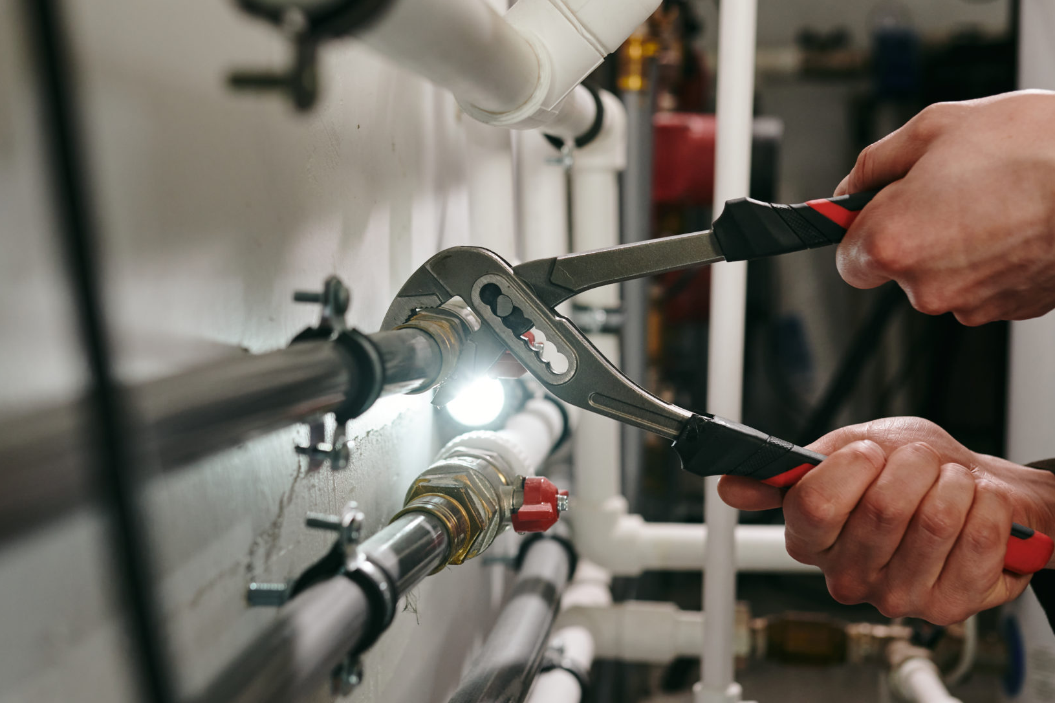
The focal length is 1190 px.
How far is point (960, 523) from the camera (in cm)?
47.5
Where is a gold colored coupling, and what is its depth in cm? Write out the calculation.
Pixel: (466, 497)
Edges: (445, 449), (485, 547)
Apparent span = √((485 − 445)² + (547 − 449)²) = 106 px
Physical span ≈ 4.8 cm
Distance = focal length × physical span ÷ apparent span = 1190 × 4.8 ÷ 106 = 53.9 cm
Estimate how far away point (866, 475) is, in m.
0.479
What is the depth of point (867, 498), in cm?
48.0
